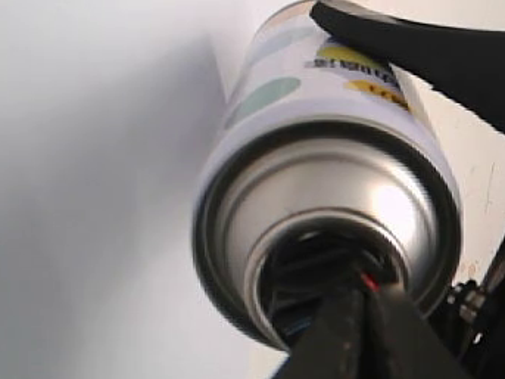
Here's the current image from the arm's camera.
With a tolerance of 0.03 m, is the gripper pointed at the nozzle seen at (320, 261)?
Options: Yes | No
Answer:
Yes
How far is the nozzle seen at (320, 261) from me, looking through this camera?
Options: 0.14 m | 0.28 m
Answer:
0.14 m
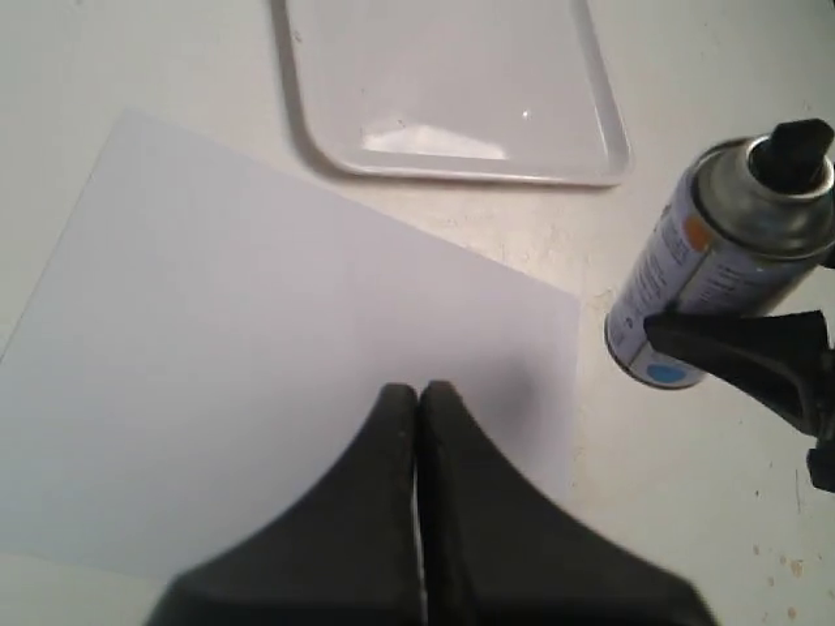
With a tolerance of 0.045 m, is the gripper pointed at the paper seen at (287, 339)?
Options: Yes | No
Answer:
No
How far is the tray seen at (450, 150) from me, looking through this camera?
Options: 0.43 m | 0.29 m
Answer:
0.43 m
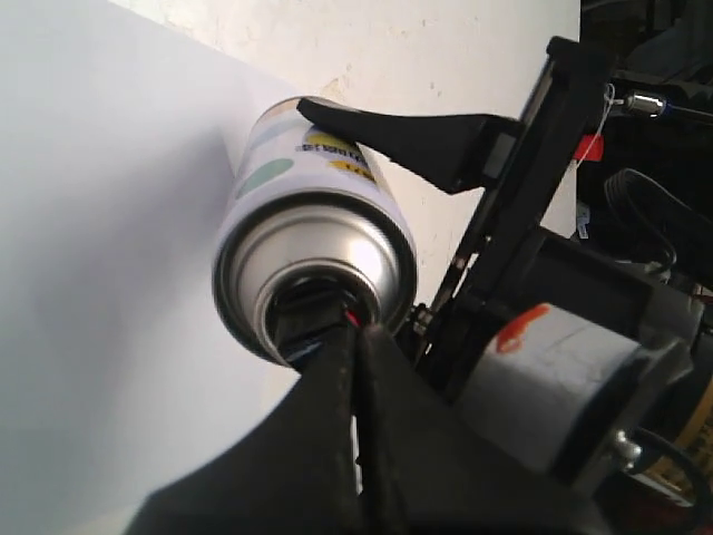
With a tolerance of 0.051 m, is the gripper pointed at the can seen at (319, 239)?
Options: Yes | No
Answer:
Yes
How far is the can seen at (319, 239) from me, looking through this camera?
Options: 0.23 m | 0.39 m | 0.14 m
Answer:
0.14 m
